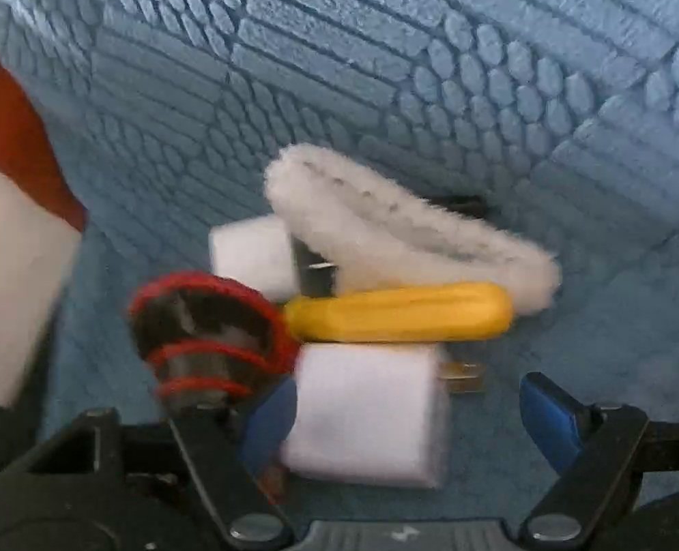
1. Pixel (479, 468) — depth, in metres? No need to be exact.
0.17
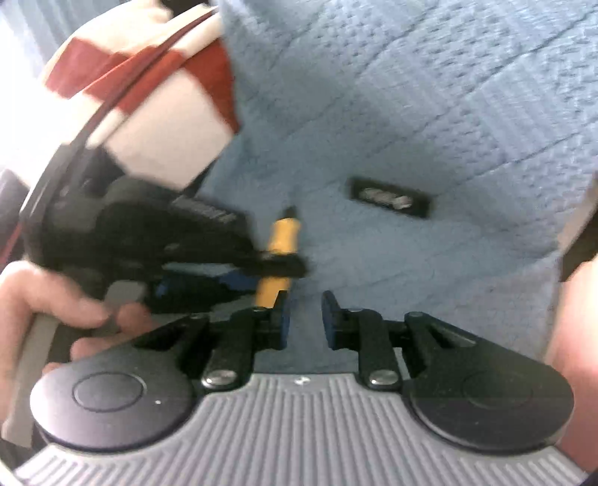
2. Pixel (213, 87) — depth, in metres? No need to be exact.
0.25
